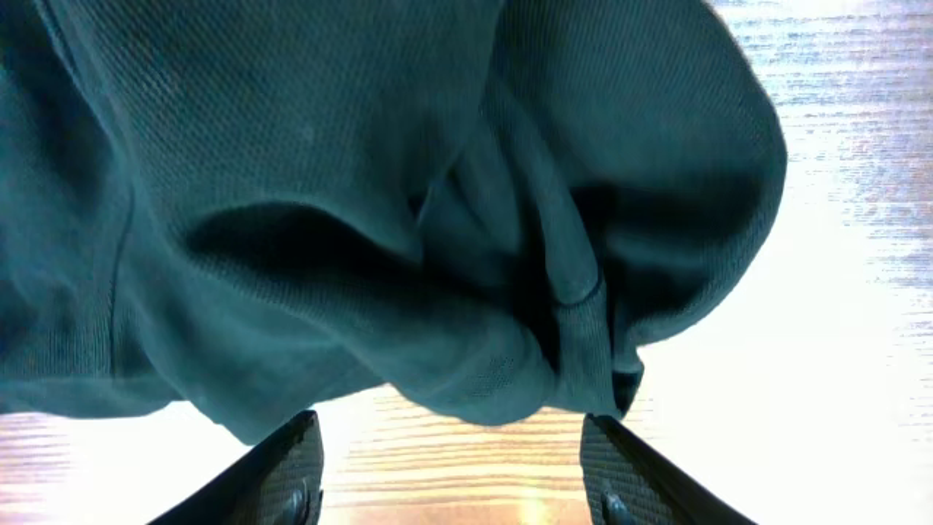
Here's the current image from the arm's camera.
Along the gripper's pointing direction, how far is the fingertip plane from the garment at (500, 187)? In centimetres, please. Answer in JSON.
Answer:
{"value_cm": 6.3}
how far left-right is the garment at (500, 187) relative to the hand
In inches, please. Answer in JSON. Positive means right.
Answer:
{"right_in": 0.4}
